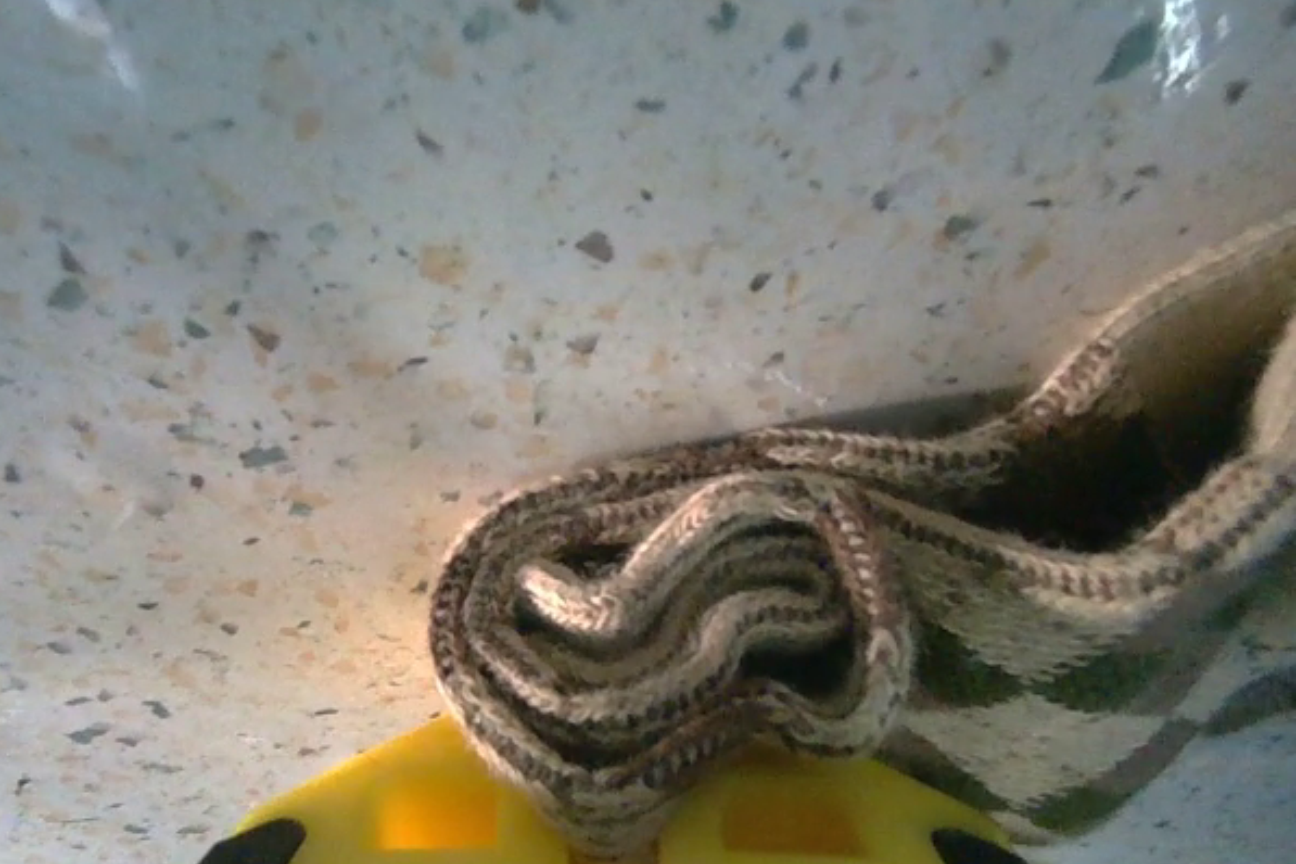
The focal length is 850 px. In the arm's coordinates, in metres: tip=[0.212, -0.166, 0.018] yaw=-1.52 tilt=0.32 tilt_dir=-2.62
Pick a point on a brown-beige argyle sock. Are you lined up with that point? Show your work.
Brown-beige argyle sock: pixel (667, 619)
Where the gripper would land: (599, 646)
Gap right in the image ≈ 0.004 m
Gap up in the image ≈ 0.026 m
Image right, in the arm's axes = (cos(yaw), sin(yaw)) = (cos(-1.52), sin(-1.52)) = (0.051, -0.999)
Image up, in the arm's axes = (-sin(yaw), cos(yaw)) = (0.999, 0.051)
Move = gap right × image right + gap up × image up = 0.004 × (0.051, -0.999) + 0.026 × (0.999, 0.051) = (0.026, -0.003) m
New position = tip + move = (0.212, -0.166) + (0.026, -0.003) = (0.238, -0.169) m
Distance to move = √(0.026² + (-0.003)²) = 0.026 m
Lined up (within 0.02 m)? 0.026 ≥ 0.02, so no
